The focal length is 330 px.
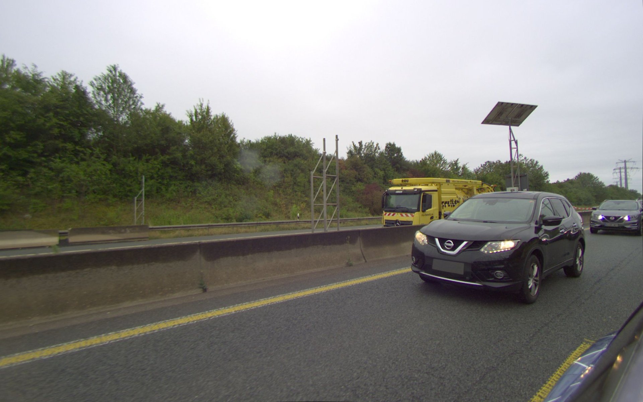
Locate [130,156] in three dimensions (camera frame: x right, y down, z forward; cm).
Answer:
(-1652, -348, 2933)

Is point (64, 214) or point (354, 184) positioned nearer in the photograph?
point (64, 214)

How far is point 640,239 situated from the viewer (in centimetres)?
1274

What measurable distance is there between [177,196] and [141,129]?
6529mm

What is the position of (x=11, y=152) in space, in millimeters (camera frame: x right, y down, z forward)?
(-20698, -2908, 22504)

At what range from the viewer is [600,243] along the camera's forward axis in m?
11.4

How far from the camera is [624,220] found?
14.5 m

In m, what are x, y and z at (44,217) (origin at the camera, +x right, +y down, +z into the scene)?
(-18.27, 1.34, 22.29)

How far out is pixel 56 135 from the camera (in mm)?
26172

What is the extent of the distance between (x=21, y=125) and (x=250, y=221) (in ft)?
57.6

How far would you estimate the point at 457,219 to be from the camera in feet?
18.8

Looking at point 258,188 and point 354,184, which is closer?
point 258,188

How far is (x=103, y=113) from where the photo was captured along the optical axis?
88.3ft

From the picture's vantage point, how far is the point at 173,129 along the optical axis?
101 feet

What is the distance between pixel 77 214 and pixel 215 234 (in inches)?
381

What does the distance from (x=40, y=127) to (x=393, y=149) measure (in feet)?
154

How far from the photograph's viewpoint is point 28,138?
81.0 ft

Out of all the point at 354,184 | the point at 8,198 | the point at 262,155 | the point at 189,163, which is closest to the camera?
the point at 8,198

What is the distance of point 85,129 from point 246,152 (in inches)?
699

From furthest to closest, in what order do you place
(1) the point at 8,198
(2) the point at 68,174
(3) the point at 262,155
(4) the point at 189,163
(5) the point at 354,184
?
1. (5) the point at 354,184
2. (3) the point at 262,155
3. (4) the point at 189,163
4. (2) the point at 68,174
5. (1) the point at 8,198

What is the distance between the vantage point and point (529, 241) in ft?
15.6

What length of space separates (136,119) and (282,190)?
53.0ft

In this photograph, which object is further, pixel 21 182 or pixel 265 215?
pixel 265 215
